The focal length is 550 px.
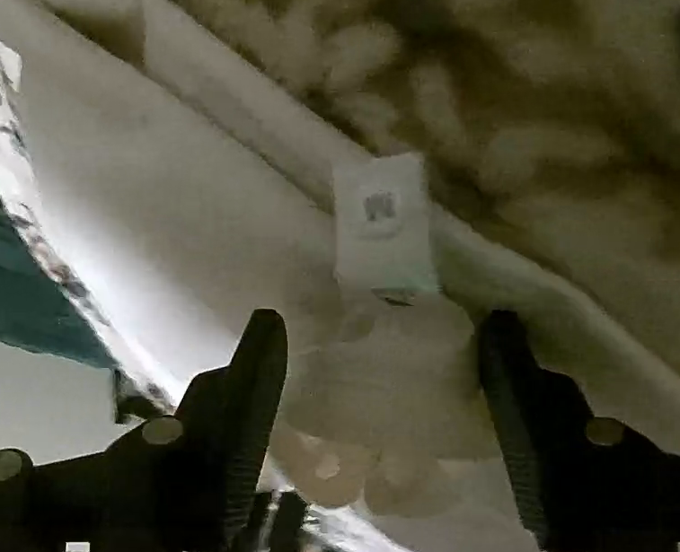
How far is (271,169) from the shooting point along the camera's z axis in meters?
0.116

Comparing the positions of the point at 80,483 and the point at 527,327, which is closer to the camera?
the point at 80,483

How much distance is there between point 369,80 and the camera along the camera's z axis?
0.092 m

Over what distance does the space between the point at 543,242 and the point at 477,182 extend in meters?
0.016

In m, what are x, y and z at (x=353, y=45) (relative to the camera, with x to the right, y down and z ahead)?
(0.002, -0.039, 0.088)

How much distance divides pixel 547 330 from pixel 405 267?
31 mm

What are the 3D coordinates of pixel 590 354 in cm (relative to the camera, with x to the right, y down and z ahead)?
(4.9, 1.7, 10.2)

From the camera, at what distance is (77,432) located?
181.7cm

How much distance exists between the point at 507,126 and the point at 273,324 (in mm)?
61

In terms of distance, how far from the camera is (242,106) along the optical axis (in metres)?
0.111

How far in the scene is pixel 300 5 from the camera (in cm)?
8.9

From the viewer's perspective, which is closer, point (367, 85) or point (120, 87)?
point (367, 85)

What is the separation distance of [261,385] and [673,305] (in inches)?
2.95

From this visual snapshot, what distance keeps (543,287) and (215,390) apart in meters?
0.062

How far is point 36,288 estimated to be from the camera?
66.0 cm

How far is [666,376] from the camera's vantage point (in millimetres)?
94

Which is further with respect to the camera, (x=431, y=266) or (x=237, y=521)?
(x=431, y=266)

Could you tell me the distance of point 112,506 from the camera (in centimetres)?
6.6

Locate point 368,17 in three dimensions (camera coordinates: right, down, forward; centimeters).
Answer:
(0.4, -4.1, 8.2)

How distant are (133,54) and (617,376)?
0.428ft

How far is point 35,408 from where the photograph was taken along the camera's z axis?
1.801 metres
